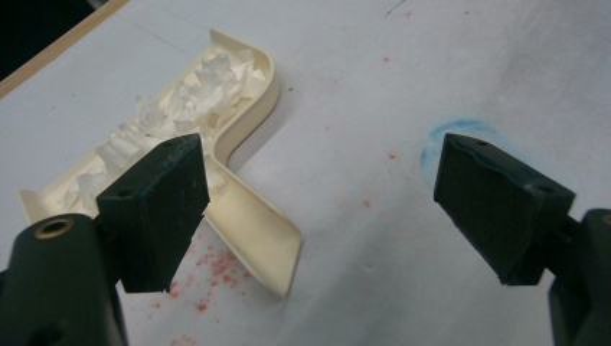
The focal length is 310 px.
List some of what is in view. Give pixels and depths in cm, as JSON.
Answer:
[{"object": "dustpan", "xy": [218, 94], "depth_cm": 19.0}]

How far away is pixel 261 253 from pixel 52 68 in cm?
32.0

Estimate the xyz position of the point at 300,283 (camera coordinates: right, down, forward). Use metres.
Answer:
(-0.002, 0.050, 0.142)

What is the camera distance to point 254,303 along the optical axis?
0.468 ft

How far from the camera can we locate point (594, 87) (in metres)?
0.15

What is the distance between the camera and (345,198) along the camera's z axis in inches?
6.16

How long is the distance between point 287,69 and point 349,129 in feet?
0.23

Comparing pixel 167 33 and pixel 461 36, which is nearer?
pixel 461 36

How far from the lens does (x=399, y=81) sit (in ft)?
0.60

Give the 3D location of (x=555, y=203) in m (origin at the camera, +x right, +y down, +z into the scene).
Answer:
(0.055, 0.007, 0.067)

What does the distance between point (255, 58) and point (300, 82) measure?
0.03m

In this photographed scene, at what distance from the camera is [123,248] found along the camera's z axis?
2.82 inches

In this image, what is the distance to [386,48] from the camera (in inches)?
7.89

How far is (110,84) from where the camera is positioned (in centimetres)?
27.1

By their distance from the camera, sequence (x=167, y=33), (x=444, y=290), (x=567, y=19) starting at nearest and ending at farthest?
1. (x=444, y=290)
2. (x=567, y=19)
3. (x=167, y=33)

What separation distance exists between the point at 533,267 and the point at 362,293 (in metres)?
0.07

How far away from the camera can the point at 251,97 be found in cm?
20.4

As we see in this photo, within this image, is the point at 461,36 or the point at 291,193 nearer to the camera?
the point at 291,193
